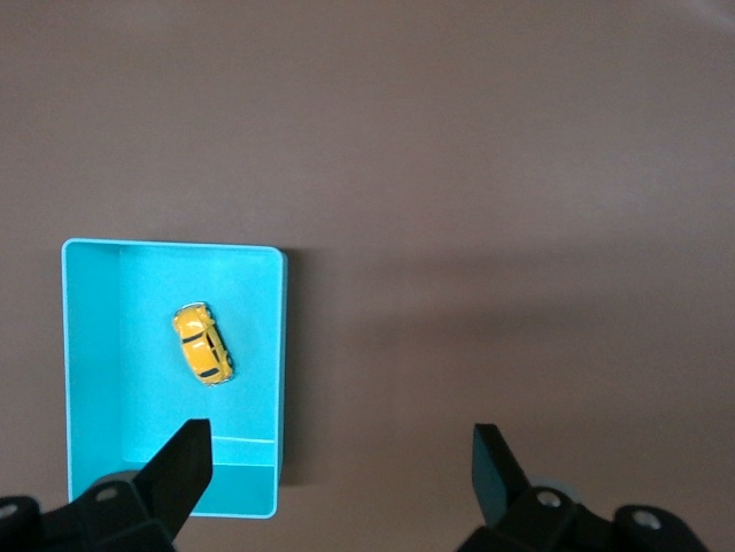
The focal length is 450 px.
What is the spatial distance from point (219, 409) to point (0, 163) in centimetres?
42.5

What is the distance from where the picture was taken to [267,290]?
1.954 ft

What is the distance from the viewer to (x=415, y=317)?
0.606 meters

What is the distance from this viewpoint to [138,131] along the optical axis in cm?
57.0

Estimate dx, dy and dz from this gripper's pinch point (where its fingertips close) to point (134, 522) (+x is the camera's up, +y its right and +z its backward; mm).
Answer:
(12, -39, 73)

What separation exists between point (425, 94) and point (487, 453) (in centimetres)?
53.7

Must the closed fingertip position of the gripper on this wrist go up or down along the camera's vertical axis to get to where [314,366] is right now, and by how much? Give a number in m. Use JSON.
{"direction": "down", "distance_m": 0.054}

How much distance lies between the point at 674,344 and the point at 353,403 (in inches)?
18.12

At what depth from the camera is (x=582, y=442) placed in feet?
2.074

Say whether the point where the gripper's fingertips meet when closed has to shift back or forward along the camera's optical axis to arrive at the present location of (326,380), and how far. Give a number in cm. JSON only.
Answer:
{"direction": "forward", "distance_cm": 44.6}

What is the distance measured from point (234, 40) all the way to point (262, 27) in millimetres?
39

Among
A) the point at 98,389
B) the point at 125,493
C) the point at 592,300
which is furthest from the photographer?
the point at 592,300

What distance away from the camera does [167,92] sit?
0.567 m

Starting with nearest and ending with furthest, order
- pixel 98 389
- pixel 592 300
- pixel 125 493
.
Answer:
pixel 125 493 < pixel 98 389 < pixel 592 300

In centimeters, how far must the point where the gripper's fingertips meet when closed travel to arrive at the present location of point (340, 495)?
52.3

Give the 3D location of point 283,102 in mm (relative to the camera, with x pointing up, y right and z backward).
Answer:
(230, -114, -573)

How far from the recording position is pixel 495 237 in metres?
0.600

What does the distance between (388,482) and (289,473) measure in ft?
0.458

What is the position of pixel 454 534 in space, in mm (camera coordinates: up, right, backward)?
(-366, 120, -639)

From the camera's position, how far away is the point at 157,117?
0.570 m

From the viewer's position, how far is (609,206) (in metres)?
0.601

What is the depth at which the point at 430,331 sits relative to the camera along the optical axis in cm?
60.9

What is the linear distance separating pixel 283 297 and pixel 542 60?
17.88 inches

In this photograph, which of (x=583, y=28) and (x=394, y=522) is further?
(x=394, y=522)

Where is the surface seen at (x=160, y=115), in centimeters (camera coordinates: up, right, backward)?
(21.3, -27.2, -56.9)

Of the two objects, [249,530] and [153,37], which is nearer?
[153,37]

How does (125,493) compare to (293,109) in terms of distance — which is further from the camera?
(293,109)
